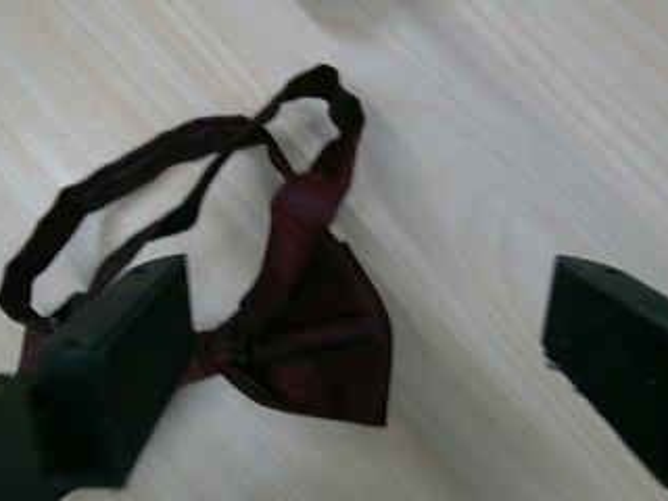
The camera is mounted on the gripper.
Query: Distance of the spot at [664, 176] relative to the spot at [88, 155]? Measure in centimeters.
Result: About 20.0 cm apart.
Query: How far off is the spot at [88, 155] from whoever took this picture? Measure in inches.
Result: Its depth is about 6.3 in.
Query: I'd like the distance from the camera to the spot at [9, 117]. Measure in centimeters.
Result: Roughly 16.2 cm from the viewpoint.
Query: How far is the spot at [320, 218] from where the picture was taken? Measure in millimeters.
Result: It's roughly 107 mm from the lens.
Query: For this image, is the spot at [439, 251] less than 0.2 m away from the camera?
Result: Yes
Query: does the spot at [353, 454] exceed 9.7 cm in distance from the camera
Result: Yes
